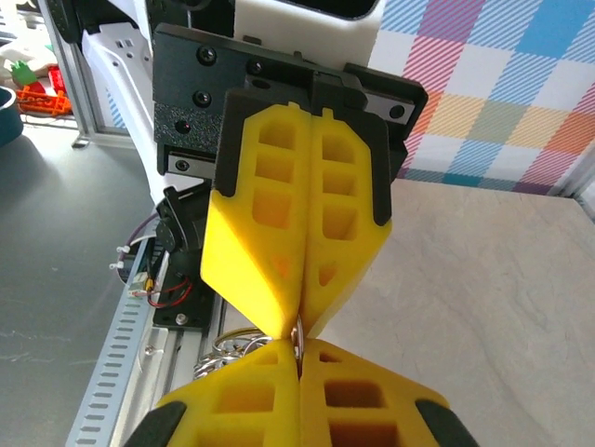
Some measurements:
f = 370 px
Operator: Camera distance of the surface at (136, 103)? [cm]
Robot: roughly 38.9 centimeters
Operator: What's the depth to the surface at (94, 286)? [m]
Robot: roughly 0.475 meters
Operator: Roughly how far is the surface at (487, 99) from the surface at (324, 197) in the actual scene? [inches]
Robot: roughly 28.2 inches
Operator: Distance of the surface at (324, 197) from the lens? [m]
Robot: roughly 0.098 meters
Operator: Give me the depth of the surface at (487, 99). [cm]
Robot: roughly 67.7 centimeters
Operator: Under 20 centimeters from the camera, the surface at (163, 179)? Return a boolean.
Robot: false
